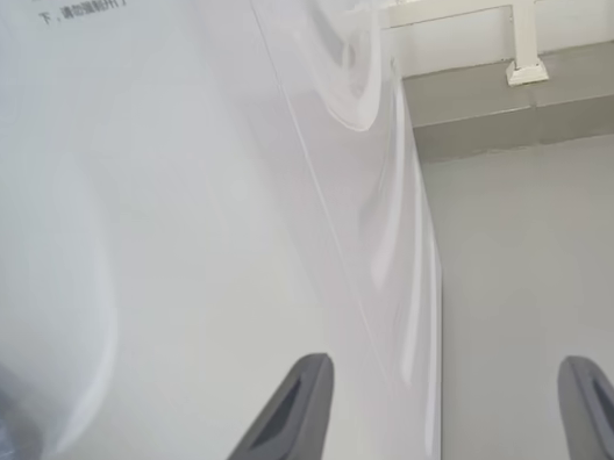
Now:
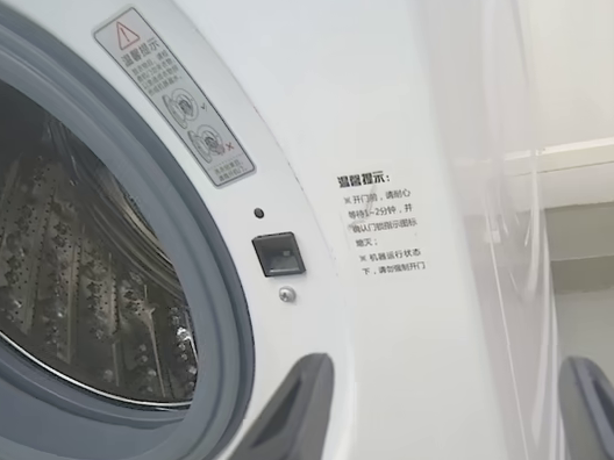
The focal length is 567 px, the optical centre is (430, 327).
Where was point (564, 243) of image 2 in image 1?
[435, 105]
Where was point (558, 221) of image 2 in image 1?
[429, 83]
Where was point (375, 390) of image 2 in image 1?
[116, 208]
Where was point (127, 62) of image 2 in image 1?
out of view
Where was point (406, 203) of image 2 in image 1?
out of view
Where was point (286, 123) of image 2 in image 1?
out of view
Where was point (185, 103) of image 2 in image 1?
out of view
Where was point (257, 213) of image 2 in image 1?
out of view
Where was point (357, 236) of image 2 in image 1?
out of view
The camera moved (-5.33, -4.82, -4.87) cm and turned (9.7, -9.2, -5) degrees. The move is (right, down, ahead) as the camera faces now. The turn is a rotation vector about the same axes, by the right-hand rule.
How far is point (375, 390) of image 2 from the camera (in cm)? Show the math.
In image 1: (116, 208)
Lens distortion: small
With the camera's turn undone = (116, 208) rotated by (-9.7, 9.2, 5) degrees = (238, 290)
Disparity in x = 238 - 375 = -137 px
Pixels from centre = 238 - 430 = -192 px
Depth = (focal length × move right - pixels from centre × move ahead) / disparity = (567 × (-5.33) - (-192) × (-4.87)) / (-137) = (-3022.11 - 935.04) / (-137) = -3957.15 / (-137) = 28.9 cm
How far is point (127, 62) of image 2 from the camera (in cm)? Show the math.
In image 1: out of view, so can't triangulate
Depth by eye ≈ 24.3 cm
